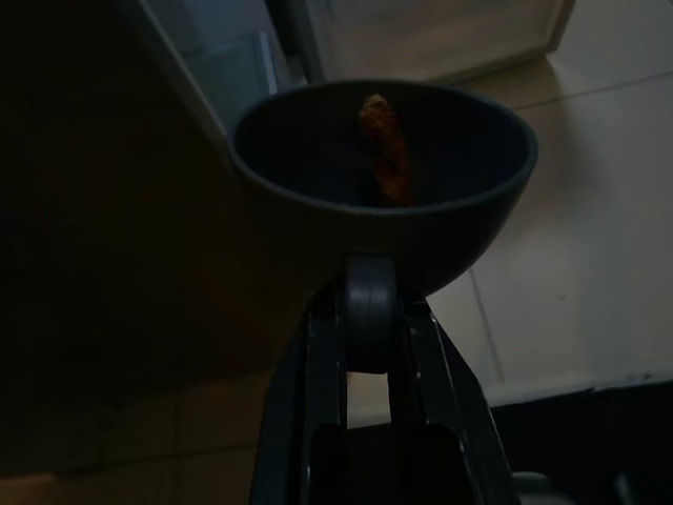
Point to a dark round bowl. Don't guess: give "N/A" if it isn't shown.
<442, 234>
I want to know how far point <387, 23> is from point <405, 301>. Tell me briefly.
My estimate is 0.666 metres.
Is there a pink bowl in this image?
no
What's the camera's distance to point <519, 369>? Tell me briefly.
0.654 metres or so.
